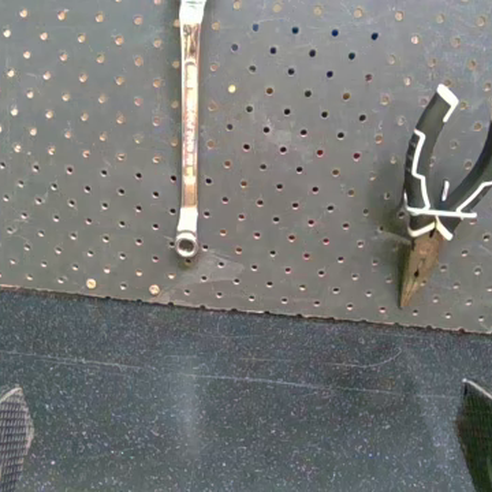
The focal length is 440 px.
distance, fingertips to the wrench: 24.1cm
